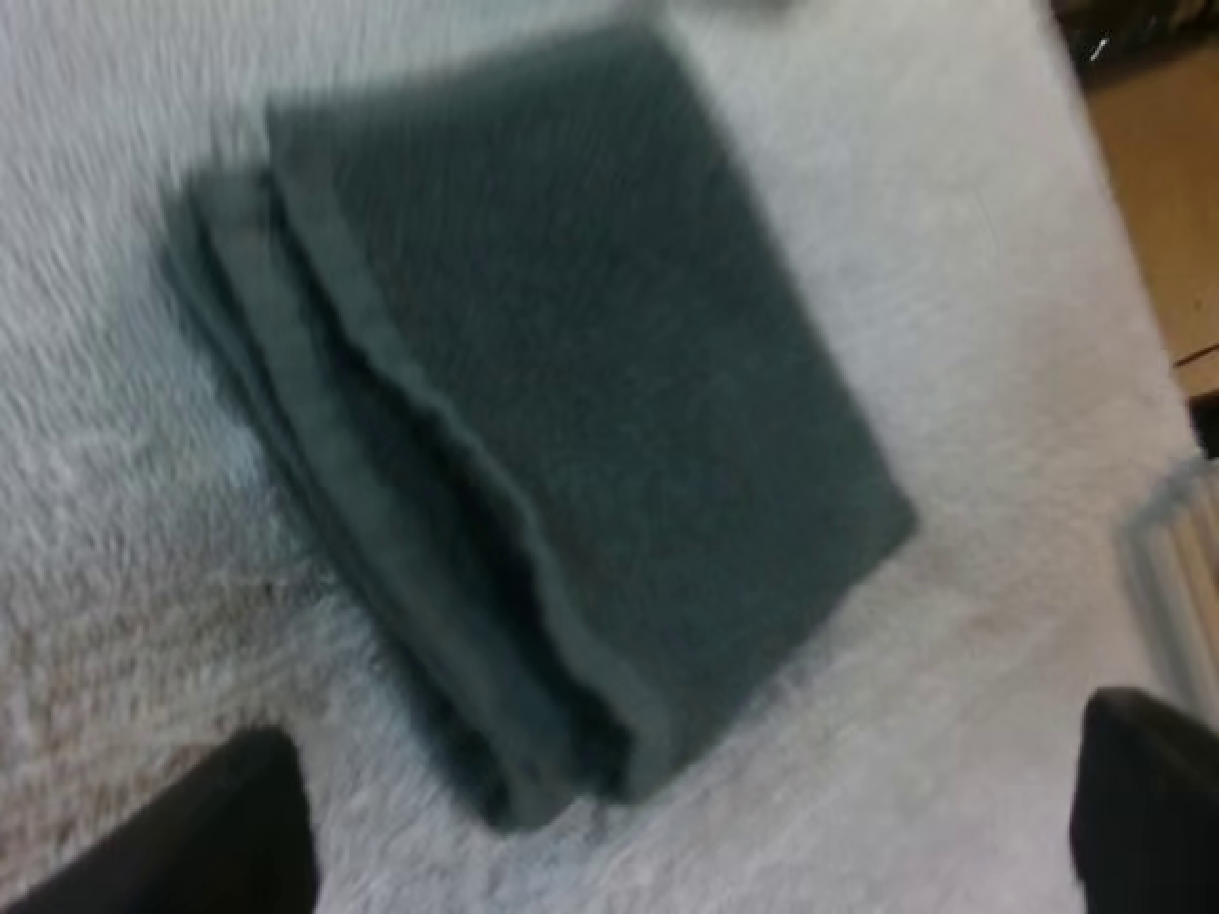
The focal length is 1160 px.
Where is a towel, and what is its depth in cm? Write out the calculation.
Pixel: (557, 414)
Endpoints: (382, 92), (731, 719)
Size in pixels = √((731 − 382)² + (719 − 92)²) = 718 px
Actual size ≈ 16.2 cm
Distance = focal length × actual size ÷ size in pixels = 1160 × 16.2 ÷ 718 = 26.2 cm
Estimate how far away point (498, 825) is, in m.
0.23
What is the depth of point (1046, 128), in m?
0.44
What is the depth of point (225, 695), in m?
0.20
